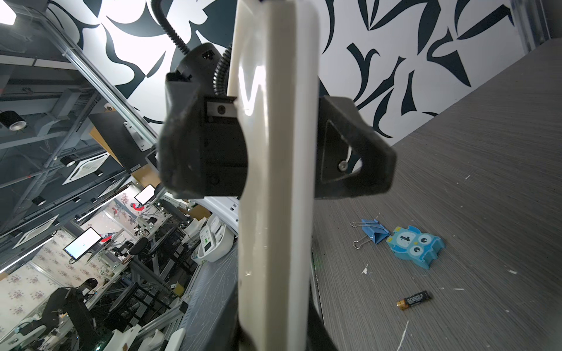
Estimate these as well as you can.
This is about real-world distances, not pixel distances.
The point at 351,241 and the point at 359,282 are 9.2 cm apart.
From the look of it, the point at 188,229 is 129.9 cm from the camera.
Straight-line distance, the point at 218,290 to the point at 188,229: 75.5 cm.
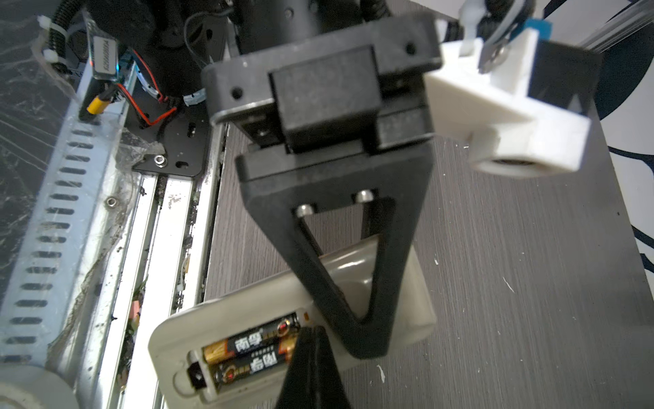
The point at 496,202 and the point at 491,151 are 30.3 cm apart.
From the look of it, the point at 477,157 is 10.9 cm from the camera.
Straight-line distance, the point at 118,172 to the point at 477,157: 26.9 cm.
